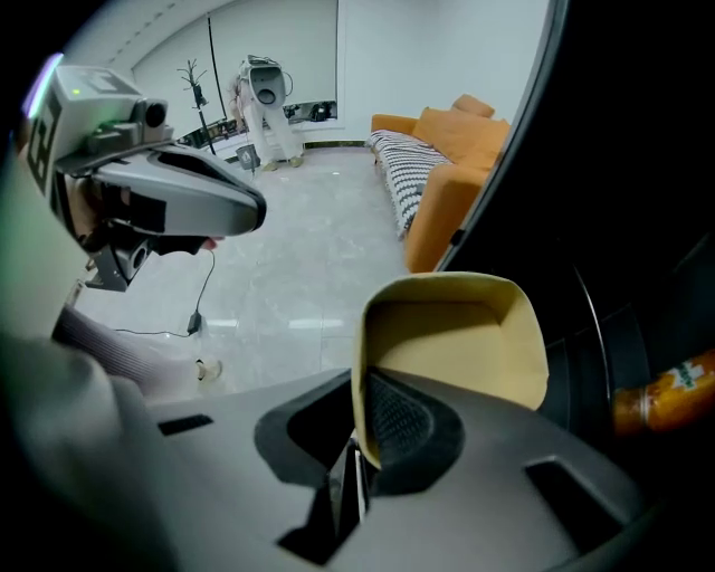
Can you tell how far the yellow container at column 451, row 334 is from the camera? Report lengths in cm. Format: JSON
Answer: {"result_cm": 13.4}
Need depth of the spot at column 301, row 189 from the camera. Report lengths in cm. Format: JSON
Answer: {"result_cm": 129.4}
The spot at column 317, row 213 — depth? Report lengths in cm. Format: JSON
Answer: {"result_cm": 109.2}
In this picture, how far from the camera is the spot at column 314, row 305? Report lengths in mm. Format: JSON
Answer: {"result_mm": 731}
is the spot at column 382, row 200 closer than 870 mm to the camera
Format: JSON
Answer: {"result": false}
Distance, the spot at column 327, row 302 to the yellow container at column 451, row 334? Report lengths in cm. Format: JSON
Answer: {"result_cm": 65.3}
